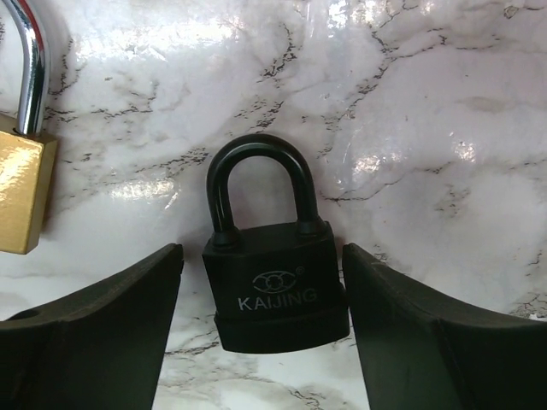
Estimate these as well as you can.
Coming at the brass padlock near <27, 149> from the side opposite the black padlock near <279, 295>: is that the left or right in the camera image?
left
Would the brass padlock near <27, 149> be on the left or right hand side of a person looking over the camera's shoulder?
left
